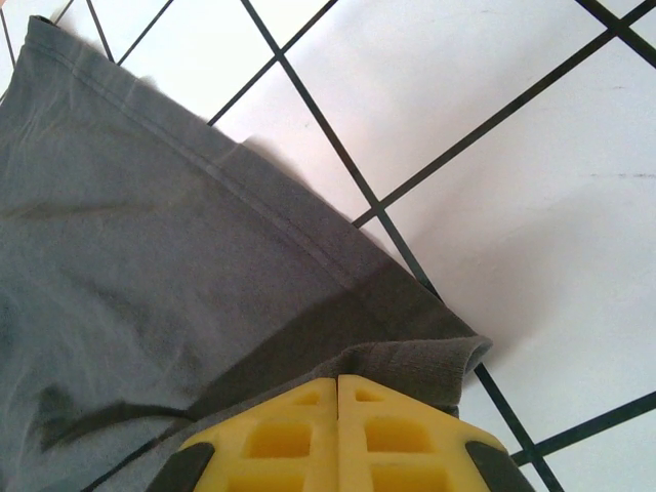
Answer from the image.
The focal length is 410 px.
Query: distance from pixel [632, 291] to the dark grey t-shirt at [154, 256]? Measure in cm. A rough figure will do.
Result: Around 21 centimetres.
Query: Looking from the camera, how much further away is the dark grey t-shirt at [154, 256] than pixel [374, 113]? Measure in cm. A rough figure will do.
Result: Around 5 centimetres.
Query: What's the camera's distance to pixel [533, 170]? Measure in cm. A rough figure will do.
Result: Around 14 centimetres.
